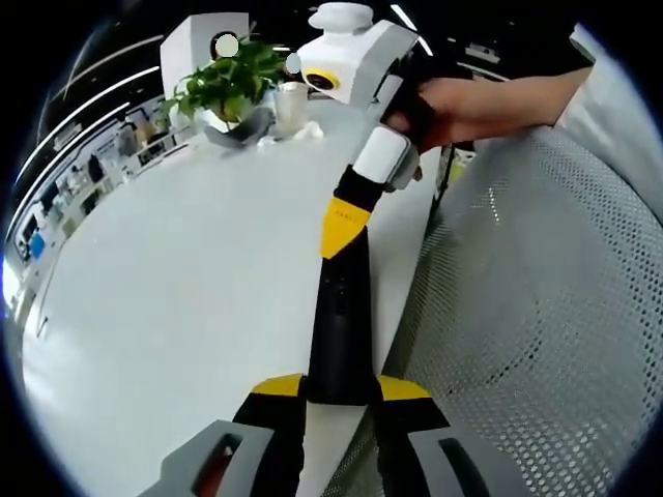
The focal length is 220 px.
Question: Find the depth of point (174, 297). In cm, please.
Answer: 16.5

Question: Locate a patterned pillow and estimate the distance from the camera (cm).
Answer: patterned pillow not found

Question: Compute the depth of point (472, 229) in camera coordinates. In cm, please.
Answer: 17.5

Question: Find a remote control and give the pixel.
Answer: (341, 320)

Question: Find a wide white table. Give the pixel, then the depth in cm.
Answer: (186, 280), 17.9cm

